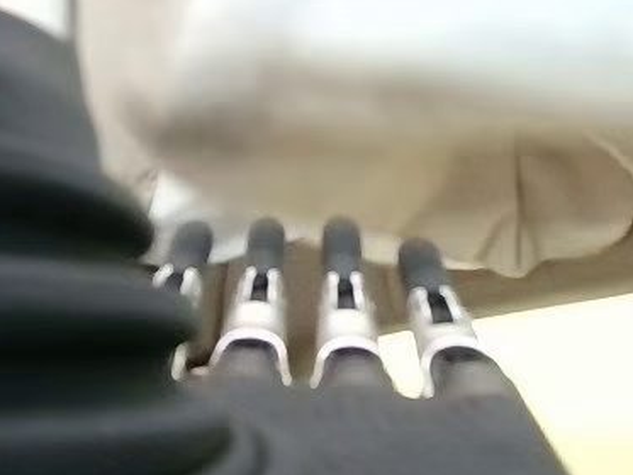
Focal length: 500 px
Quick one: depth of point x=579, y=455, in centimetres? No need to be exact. It's 64 cm away.
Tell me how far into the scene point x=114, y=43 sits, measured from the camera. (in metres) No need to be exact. Looks like 0.98 m.
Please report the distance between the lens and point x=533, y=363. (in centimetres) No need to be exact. 68 cm or so.
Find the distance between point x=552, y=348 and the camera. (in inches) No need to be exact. Approximately 26 in.
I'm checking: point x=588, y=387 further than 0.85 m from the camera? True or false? False.
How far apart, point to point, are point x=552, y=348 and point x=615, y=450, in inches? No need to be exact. Around 5 in.
